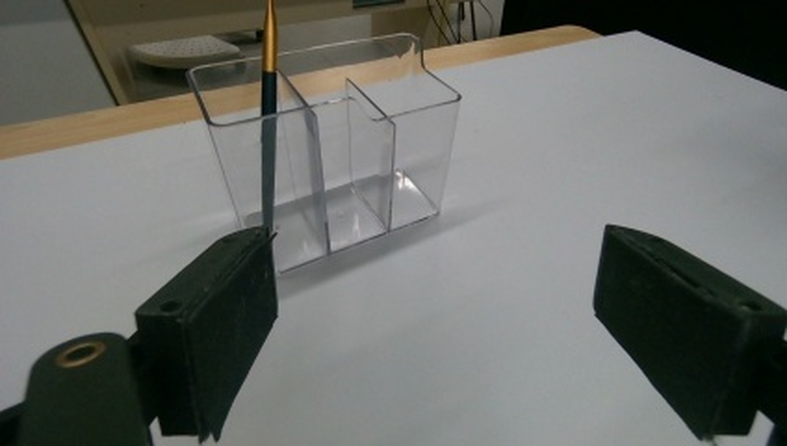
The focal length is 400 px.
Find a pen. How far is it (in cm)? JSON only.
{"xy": [266, 145], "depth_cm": 17.6}
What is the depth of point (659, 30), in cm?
105.2
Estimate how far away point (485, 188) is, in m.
0.297
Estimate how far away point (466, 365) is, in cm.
19.8
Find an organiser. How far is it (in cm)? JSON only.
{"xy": [362, 125], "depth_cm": 19.3}
